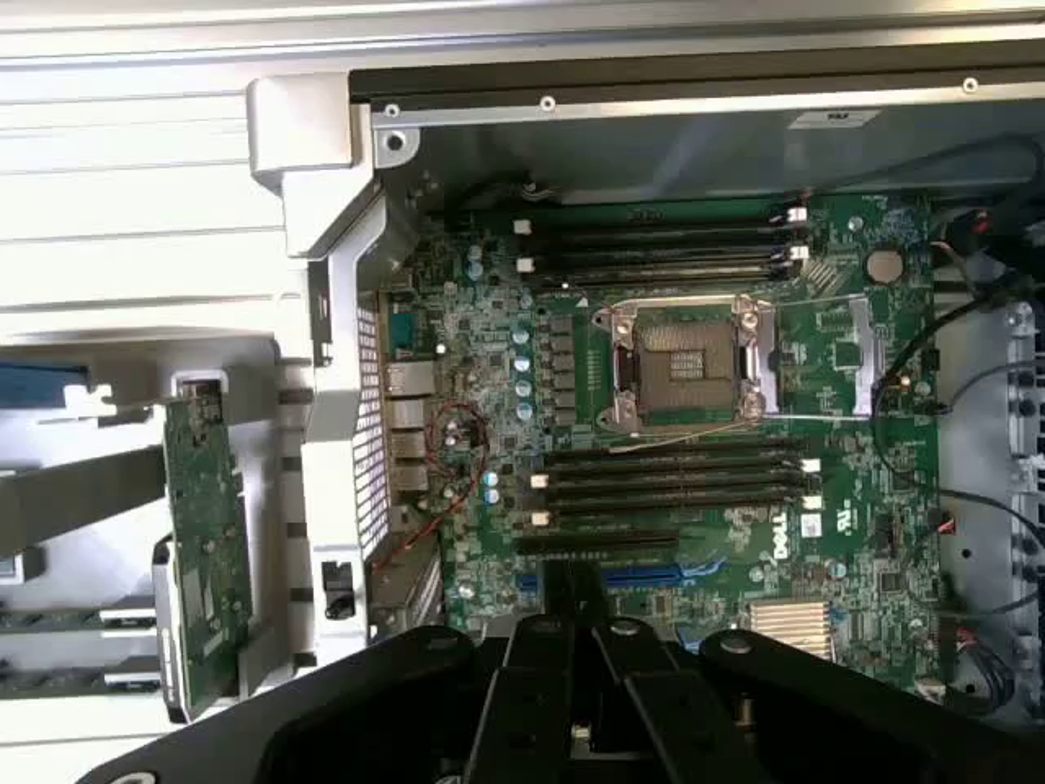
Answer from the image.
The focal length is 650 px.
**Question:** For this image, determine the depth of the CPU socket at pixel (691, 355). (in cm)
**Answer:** Around 35.8 cm.

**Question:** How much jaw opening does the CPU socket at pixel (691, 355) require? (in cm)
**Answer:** Around 8.5 cm.

